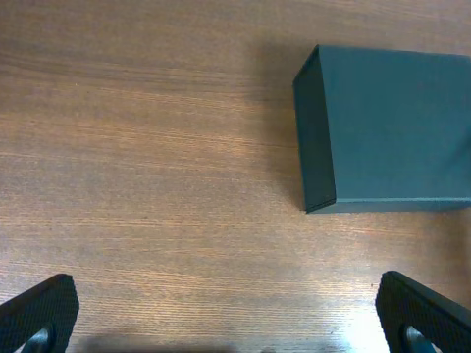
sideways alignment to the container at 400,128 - Right 19 cm.
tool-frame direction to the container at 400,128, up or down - Down.
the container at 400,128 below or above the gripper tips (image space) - Above.
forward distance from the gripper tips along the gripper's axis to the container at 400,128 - 27 cm.
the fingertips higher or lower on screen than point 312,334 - Higher.
